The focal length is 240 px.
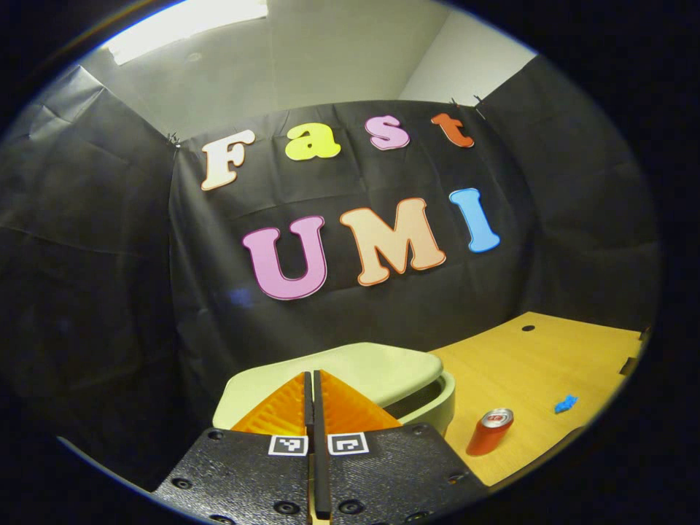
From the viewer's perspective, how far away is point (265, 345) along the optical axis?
67.9 cm

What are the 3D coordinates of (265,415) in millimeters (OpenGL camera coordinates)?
(-38, -86, -84)

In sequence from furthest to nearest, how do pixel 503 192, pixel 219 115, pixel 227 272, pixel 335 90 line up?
pixel 335 90 > pixel 219 115 > pixel 503 192 > pixel 227 272

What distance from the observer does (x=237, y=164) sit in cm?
75.0

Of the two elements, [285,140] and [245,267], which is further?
[285,140]

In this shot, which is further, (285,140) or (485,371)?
(285,140)

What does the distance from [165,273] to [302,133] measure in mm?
836

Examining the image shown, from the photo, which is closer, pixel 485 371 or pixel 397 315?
pixel 485 371

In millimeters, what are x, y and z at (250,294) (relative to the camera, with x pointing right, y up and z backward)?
(-318, -118, -686)

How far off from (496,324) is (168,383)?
1.176m

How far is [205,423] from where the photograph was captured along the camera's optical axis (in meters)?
0.506

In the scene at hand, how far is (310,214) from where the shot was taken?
2.439ft

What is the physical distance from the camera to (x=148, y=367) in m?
0.395

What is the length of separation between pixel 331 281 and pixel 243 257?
30.6 cm

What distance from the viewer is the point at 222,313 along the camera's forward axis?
0.668m

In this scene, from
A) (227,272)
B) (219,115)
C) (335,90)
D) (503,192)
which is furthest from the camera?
(335,90)

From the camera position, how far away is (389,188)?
80.3cm

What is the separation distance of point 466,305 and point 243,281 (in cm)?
77.9

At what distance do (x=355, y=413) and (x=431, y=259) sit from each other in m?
0.732

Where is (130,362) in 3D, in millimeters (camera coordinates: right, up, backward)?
(-547, -300, -333)

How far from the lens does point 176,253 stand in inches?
26.42

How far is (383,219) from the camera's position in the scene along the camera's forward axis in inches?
30.42

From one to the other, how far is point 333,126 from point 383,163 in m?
0.311
